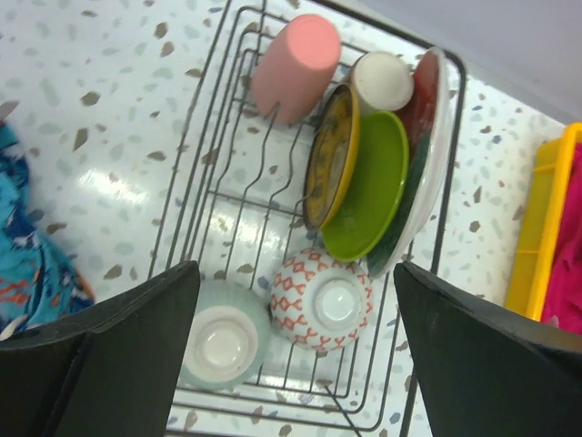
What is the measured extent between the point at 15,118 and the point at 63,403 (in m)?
0.415

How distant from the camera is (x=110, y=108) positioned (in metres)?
0.390

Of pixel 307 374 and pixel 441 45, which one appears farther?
pixel 441 45

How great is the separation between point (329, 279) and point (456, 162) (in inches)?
10.79

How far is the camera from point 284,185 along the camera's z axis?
1.421ft

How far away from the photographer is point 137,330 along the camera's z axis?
0.093 metres

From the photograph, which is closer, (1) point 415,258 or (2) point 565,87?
(1) point 415,258

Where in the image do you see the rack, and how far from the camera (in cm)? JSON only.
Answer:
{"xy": [232, 196], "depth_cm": 41.6}

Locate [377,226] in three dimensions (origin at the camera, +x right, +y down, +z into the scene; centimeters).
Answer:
(6.8, 0.2, 30.8)

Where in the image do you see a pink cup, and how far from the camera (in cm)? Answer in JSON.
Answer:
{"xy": [296, 64], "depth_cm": 32.0}

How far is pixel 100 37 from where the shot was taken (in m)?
0.392

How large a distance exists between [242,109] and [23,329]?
30.8 centimetres

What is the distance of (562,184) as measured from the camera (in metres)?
0.462

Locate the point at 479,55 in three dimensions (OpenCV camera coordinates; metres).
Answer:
(0.269, -0.250, 0.524)

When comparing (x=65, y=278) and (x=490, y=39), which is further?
(x=490, y=39)

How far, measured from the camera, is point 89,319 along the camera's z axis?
8.5 cm

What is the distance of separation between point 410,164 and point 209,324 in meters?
0.226

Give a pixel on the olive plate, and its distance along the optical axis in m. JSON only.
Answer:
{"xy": [328, 156], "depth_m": 0.372}

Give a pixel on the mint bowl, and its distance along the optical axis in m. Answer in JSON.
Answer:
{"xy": [223, 341], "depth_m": 0.326}

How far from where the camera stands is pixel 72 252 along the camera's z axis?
1.216 ft

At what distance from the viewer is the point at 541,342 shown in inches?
2.52
